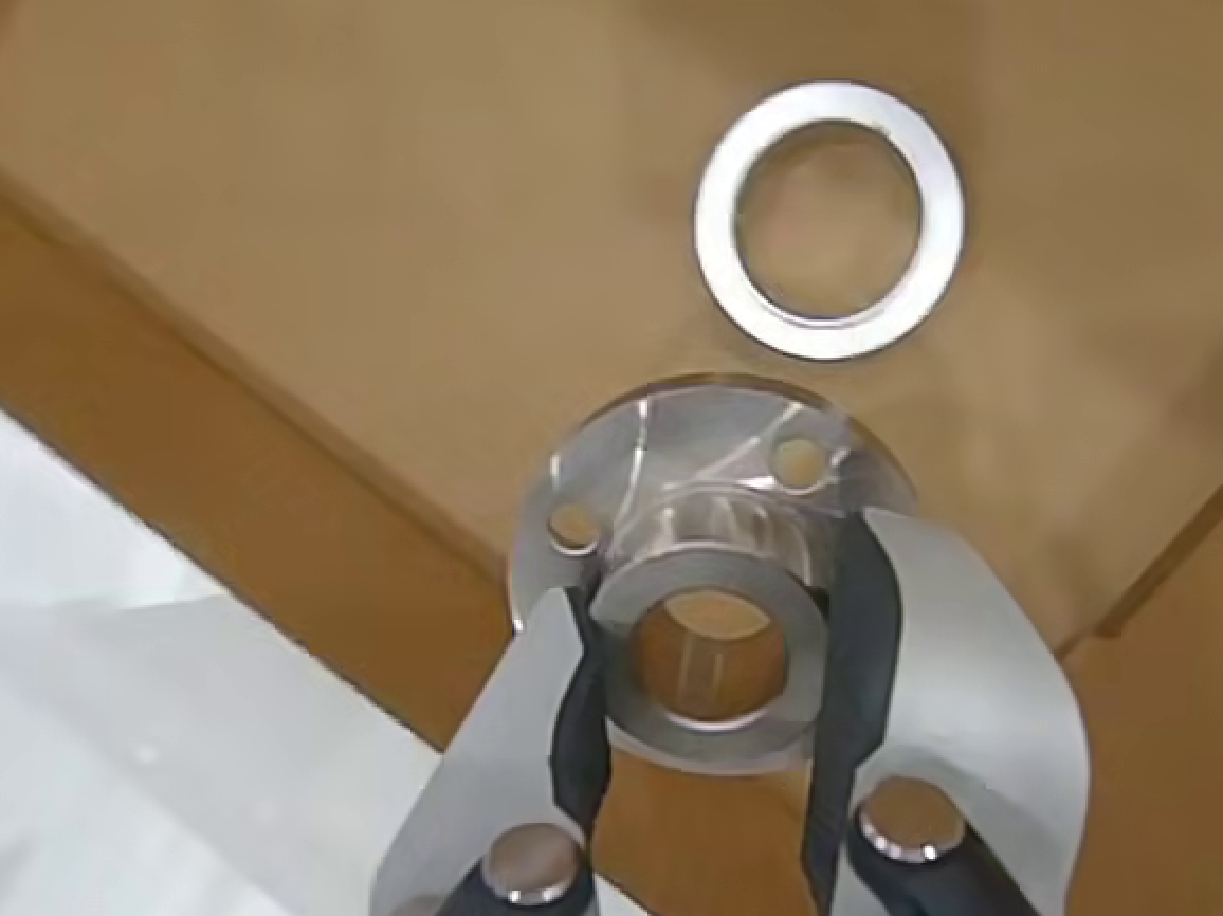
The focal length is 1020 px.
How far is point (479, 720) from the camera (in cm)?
10.4
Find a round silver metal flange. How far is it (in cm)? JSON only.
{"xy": [807, 106], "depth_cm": 19.3}
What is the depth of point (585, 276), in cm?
22.4
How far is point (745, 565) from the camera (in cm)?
12.1
